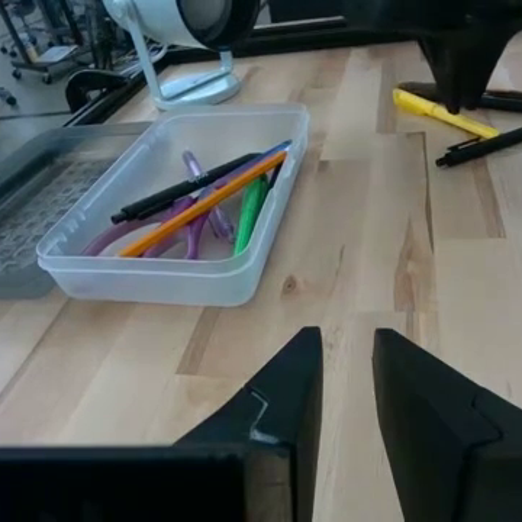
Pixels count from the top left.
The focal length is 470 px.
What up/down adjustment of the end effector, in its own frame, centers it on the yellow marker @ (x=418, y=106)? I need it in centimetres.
up by 4.5 centimetres

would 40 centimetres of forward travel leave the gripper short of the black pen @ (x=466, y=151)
no

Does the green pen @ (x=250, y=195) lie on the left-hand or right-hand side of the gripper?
left

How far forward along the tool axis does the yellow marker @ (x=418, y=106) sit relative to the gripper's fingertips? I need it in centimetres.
36.1 centimetres

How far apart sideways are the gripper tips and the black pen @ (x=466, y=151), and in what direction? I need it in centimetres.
right by 11.2 centimetres

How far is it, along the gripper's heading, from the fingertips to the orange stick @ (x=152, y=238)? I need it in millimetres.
177 millimetres

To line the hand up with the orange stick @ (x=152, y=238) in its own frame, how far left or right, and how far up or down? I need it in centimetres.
left by 10.3 centimetres and down by 2.7 centimetres

